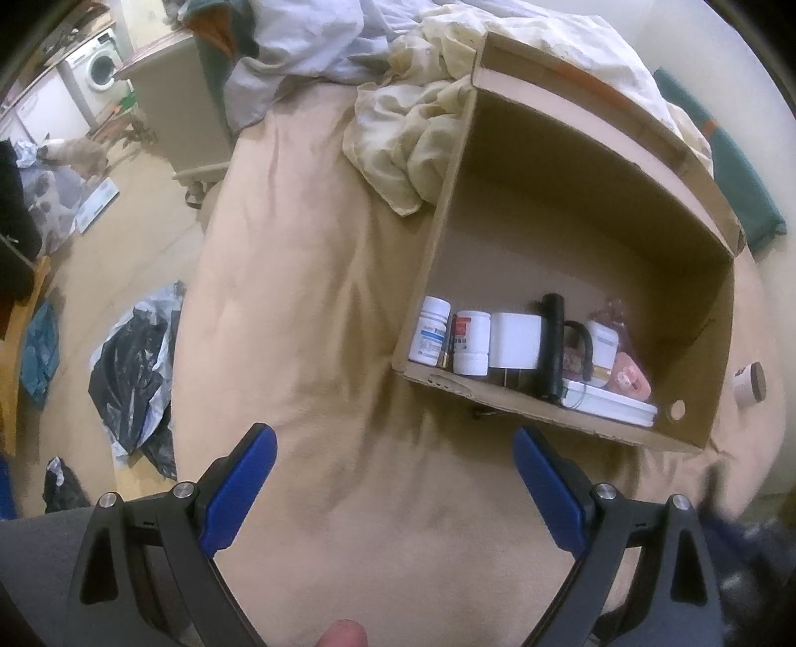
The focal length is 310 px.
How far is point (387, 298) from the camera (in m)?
0.244
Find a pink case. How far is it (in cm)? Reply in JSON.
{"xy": [632, 376], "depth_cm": 21.2}
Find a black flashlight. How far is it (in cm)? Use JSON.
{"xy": [552, 349], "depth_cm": 21.3}
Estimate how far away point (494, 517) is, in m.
0.199
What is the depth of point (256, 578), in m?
0.160
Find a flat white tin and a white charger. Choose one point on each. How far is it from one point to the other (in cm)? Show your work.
Flat white tin: at (610, 401), depth ≈ 20.0 cm
White charger: at (515, 341), depth ≈ 21.8 cm
Gap across the image ≈ 9.7 cm
Depth gap = 21.8 - 20.0 = 1.8 cm
Total distance = sqrt(gap across the image^2 + depth gap^2) = sqrt(9.7^2 + 1.8^2) = 9.9 cm
